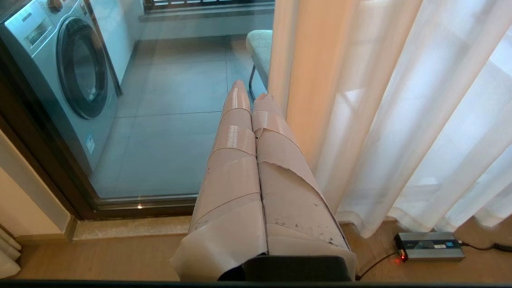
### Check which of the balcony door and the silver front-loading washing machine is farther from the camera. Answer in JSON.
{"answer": "balcony door"}

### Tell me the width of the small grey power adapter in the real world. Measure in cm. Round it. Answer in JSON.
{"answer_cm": 10}

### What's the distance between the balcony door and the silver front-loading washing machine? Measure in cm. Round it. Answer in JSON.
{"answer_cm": 32}

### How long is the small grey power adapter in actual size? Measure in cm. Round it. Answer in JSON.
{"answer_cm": 24}

